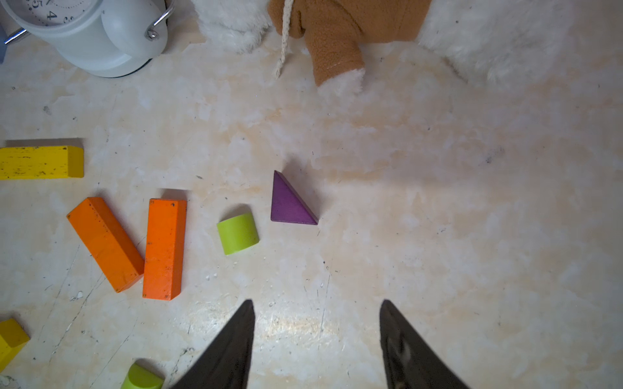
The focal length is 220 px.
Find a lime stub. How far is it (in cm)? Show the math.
Location: (238, 233)
Edge pixels: (220, 239), (255, 227)
Apparent size = √((255 − 220)² + (239 − 227)²) = 37 px
Actual size ≈ 3.4 cm
Depth = focal length × actual size ÷ apparent size = 220 × 3.4 ÷ 37 = 20.2 cm
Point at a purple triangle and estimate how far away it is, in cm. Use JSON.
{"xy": [289, 203], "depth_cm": 19.4}
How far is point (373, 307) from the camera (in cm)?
21.7
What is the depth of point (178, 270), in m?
0.219
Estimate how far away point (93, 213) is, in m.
0.216
